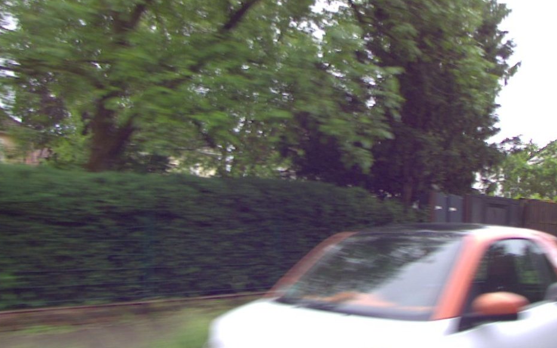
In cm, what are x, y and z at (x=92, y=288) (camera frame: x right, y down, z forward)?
(-263, 157, 830)

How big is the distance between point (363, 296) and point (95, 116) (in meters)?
8.72

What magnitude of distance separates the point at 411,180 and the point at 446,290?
10619mm

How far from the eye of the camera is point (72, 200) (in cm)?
808

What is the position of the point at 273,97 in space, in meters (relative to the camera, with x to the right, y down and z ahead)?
(-0.09, -1.28, 10.58)

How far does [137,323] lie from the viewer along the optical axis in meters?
8.13

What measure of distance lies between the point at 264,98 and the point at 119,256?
3693 mm

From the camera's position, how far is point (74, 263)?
8.20m

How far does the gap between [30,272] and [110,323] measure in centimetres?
124

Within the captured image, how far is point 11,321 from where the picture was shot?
7.50m

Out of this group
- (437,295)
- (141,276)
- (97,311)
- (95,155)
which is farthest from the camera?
(95,155)

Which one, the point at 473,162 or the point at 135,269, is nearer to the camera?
the point at 135,269

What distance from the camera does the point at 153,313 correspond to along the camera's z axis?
28.8 ft

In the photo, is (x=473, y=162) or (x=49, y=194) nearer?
(x=49, y=194)

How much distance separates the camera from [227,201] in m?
9.75

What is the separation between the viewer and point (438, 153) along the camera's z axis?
14057mm

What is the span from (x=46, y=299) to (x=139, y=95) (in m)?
3.46

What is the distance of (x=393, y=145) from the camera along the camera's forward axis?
1335cm

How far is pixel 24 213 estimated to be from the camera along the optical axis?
25.5 feet

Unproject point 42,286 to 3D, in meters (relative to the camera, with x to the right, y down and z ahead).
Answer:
(-3.19, 1.46, 7.93)

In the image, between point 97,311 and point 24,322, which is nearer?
point 24,322

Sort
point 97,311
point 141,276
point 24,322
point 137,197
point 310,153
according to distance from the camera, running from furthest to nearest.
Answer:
point 310,153
point 141,276
point 137,197
point 97,311
point 24,322

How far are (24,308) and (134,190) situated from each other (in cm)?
219
